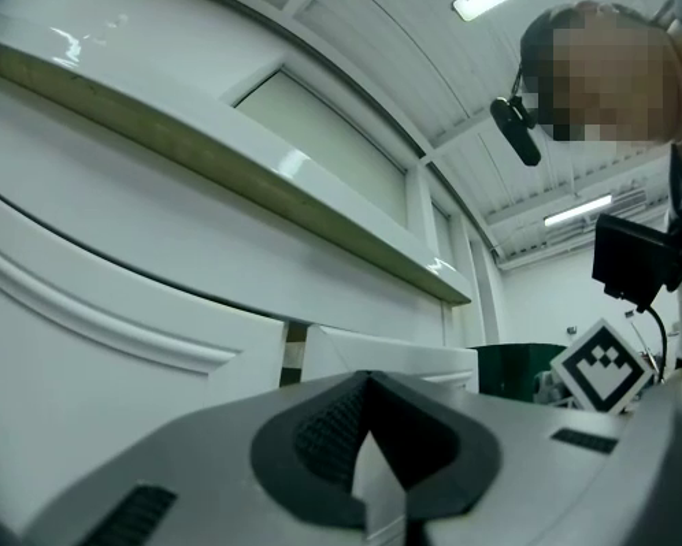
The drawer at pixel (385,356) sits 0.5 feet from the camera.
Between the spot at pixel (458,169) and the spot at pixel (282,121), the more distant from the lens is the spot at pixel (458,169).
Of the spot at pixel (484,164) and the spot at pixel (506,303), the lower depth value goes to the spot at pixel (484,164).
The camera sees the spot at pixel (410,330) at a depth of 0.9 feet.
From where the picture was taken, the spot at pixel (547,245) is about 9.0 feet away.
Judging by eye, the spot at pixel (229,364) is 0.4 feet from the camera.
